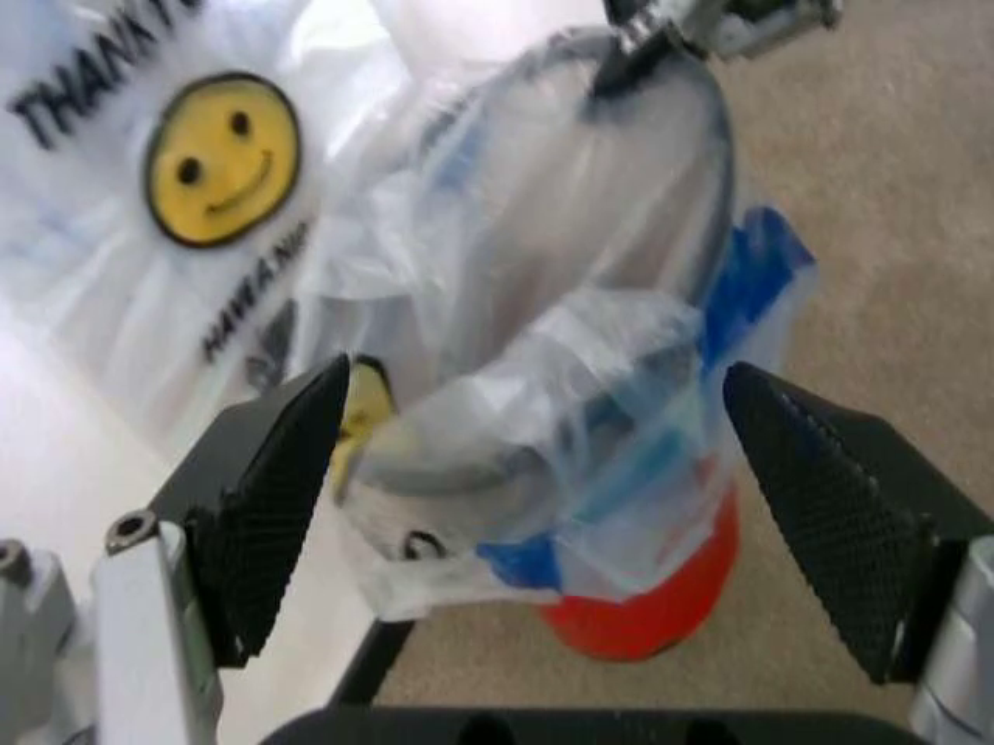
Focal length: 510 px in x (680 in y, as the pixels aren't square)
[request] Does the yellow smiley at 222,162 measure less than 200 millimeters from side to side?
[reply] yes
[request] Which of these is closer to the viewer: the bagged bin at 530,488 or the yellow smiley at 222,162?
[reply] the bagged bin
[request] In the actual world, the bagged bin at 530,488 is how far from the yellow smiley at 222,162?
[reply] 13.3 inches
